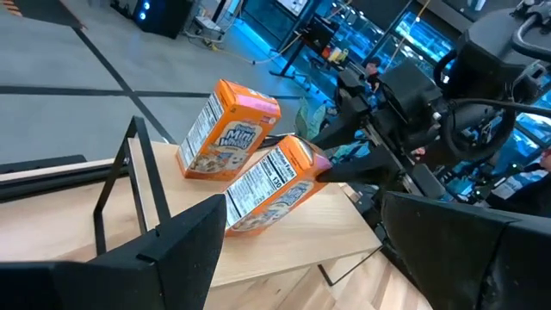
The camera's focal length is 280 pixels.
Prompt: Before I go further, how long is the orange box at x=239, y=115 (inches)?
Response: I'd put the orange box at x=239, y=115 at 5.0 inches.

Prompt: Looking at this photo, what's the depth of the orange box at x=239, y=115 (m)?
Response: The camera is 0.298 meters from the orange box at x=239, y=115.

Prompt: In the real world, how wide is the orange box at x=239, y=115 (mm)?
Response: Around 79 millimeters, I'd say.

